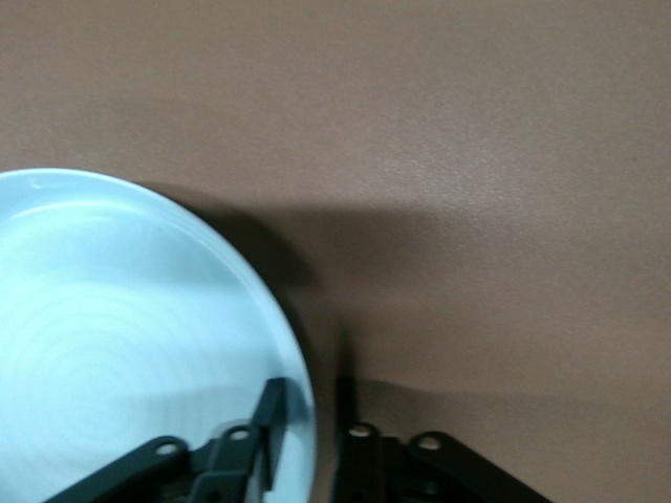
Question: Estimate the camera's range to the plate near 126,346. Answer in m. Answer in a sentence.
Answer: It's roughly 0.151 metres from the lens.

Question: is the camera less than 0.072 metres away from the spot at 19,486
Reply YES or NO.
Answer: NO.

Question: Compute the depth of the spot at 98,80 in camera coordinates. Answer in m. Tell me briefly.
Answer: Maybe 0.153 metres.

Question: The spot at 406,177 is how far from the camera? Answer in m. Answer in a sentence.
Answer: The depth is 0.147 metres.

